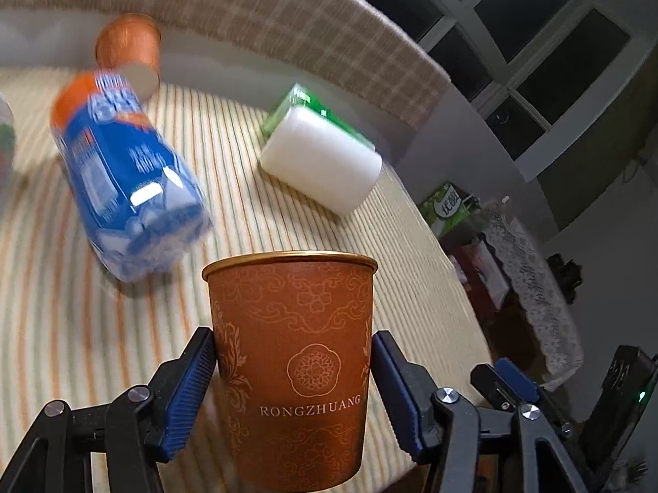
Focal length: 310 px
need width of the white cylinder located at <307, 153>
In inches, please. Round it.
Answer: About 3 in.
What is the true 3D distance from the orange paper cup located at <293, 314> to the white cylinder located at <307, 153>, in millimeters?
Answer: About 190 mm.
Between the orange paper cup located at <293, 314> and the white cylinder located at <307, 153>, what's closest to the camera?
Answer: The orange paper cup.
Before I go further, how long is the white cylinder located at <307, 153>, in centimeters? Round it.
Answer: About 10 cm.
